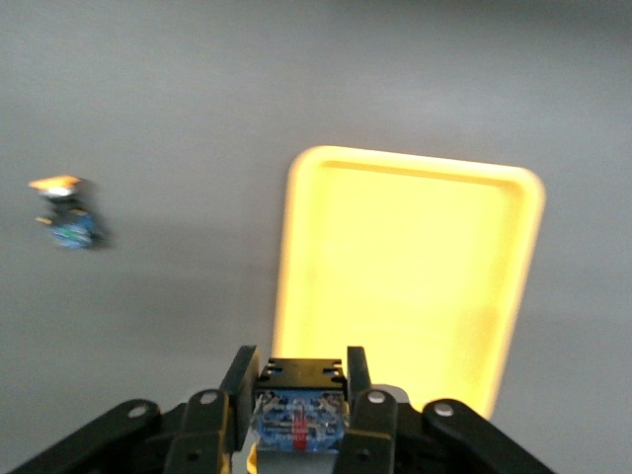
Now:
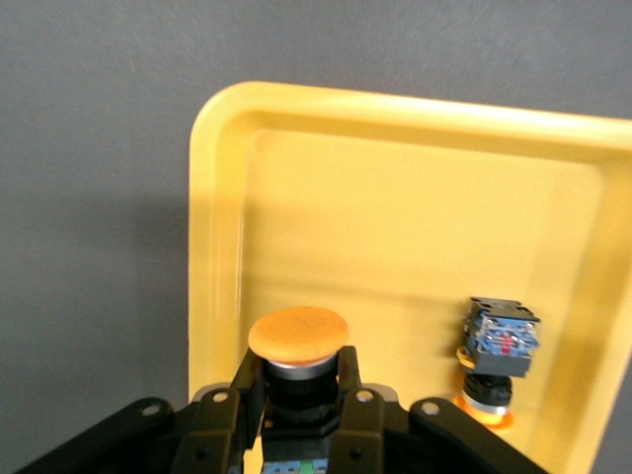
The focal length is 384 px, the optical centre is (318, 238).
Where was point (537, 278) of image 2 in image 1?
[473, 248]
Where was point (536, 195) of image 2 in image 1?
[471, 203]
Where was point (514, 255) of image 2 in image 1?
[461, 235]
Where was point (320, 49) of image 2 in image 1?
[359, 126]
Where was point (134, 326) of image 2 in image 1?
[241, 282]
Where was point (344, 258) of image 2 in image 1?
[369, 238]
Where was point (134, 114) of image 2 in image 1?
[253, 157]
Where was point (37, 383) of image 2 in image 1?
[173, 321]
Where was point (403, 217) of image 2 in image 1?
[401, 215]
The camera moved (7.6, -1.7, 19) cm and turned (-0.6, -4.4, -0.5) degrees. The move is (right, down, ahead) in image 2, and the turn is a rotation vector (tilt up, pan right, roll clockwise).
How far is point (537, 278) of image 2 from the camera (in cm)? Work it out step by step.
Same point in image 1: (473, 248)
Lens distortion: small
Corrected for the turn = (473, 248) rotated by (0.6, 4.4, 0.5) degrees = (508, 246)
Parallax in y = 246 − 278 = -32 px
Pixels from centre = 246 − 238 = 8 px
Depth = (focal length × move down − pixels from centre × move ahead) / parallax = (384 × (-1.7) − 8 × 19) / (-32) = (-652.8 − 152) / (-32) = -804.8 / (-32) = 25.1 cm
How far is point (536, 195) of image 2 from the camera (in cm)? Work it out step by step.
Same point in image 1: (471, 203)
Lens distortion: small
Corrected for the turn = (471, 203) rotated by (0.6, 4.4, 0.5) degrees = (507, 199)
Parallax in x = 507 − 536 = -29 px
Pixels from centre = 507 − 318 = 189 px
Depth = (focal length × move right − pixels from centre × move ahead) / parallax = (384 × 7.6 − 189 × 19) / (-29) = (2918.4 − 3591) / (-29) = -672.6 / (-29) = 23.2 cm
